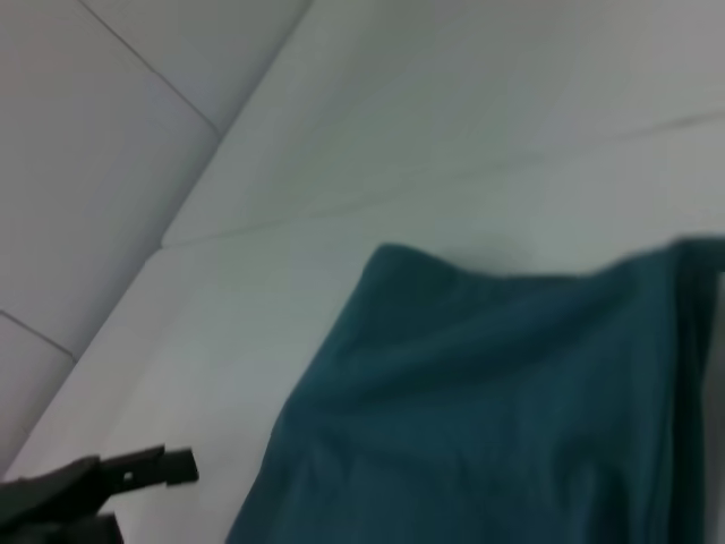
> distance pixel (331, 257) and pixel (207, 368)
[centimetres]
15.7 cm
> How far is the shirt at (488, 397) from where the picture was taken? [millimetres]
343 mm
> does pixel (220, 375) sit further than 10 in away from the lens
yes
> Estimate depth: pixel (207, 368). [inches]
24.7 in
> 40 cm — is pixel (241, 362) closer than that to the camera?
no
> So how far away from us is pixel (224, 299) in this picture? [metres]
0.691 m
